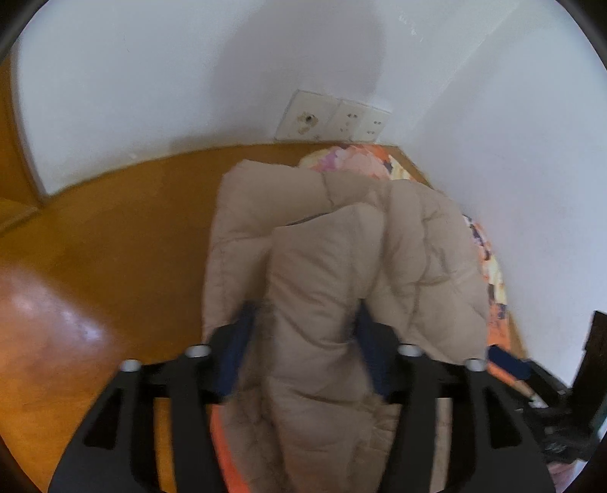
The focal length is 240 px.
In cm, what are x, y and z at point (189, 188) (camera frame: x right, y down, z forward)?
(-11.9, -6.0, 22.2)

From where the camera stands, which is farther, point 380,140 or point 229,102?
point 380,140

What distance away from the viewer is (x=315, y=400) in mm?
99

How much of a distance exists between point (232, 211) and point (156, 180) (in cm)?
13.0

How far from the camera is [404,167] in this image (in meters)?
0.514

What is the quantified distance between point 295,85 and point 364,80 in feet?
0.417

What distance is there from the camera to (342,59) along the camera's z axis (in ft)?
0.783

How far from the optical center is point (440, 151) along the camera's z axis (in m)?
0.492

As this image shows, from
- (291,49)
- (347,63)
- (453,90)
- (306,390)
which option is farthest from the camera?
(453,90)

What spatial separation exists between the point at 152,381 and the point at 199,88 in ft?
0.814

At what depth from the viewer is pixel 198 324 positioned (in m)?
0.162

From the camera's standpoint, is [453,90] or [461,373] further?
[453,90]

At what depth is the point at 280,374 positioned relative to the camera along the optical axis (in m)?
0.102

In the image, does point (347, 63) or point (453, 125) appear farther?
point (453, 125)

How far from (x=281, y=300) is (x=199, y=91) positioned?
0.222 meters

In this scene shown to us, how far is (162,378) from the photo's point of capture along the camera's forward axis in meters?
0.063

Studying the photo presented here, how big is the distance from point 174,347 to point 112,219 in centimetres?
13.0

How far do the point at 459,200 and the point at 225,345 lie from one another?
0.617 meters

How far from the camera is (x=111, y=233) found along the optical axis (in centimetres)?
15.8

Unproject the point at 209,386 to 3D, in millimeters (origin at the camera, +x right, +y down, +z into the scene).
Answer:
(-31, 46, 63)

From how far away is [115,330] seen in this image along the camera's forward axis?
12.6cm

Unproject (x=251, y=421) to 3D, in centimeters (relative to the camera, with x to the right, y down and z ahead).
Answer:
(-2.8, 9.5, 10.1)

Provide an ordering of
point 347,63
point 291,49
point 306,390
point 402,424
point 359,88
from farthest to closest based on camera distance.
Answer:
1. point 359,88
2. point 347,63
3. point 291,49
4. point 306,390
5. point 402,424
